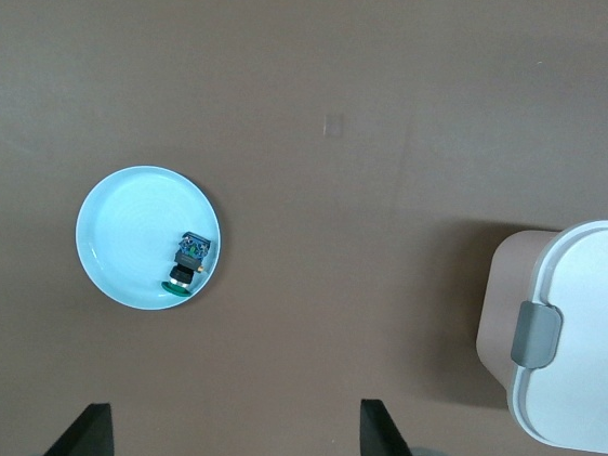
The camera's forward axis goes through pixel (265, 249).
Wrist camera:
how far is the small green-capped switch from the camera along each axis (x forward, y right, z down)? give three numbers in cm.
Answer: (52.9, -9.6, 2.5)
